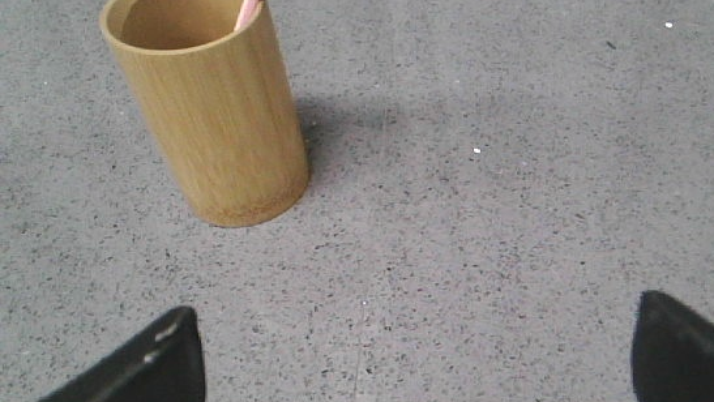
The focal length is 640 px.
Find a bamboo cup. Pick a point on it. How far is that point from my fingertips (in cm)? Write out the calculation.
Where the fingertips would meet: at (429, 347), depth: about 11.7 cm
Bamboo cup: at (210, 88), depth: about 30.5 cm
Ahead = object depth - fingertip depth = 30.5 - 11.7 = 18.8 cm
Right of the fingertips: about -9.9 cm
Down from the fingertips: about -7.1 cm
Straight-line distance = sqrt(ahead^2 + right^2 + down^2) = sqrt(18.8^2 + (-9.9)^2 + (-7.1)^2) = 22.4 cm
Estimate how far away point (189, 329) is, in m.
0.10
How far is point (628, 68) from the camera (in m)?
0.47
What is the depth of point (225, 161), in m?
0.34
